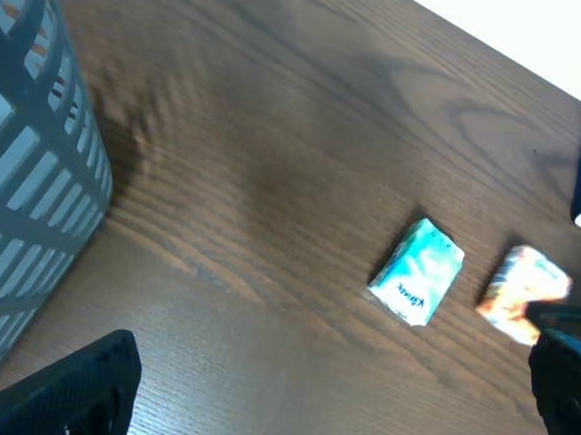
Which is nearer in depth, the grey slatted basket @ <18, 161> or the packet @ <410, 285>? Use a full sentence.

Depth-wise, of the grey slatted basket @ <18, 161> and the packet @ <410, 285>, the nearer is the grey slatted basket.

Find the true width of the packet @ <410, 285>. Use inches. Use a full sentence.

The packet @ <410, 285> has a width of 2 inches.

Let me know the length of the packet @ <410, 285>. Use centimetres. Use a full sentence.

The actual length of the packet @ <410, 285> is close to 8 centimetres.

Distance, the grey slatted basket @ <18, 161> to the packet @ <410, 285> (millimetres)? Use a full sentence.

The packet @ <410, 285> lies at a distance from the grey slatted basket @ <18, 161> of about 265 millimetres.

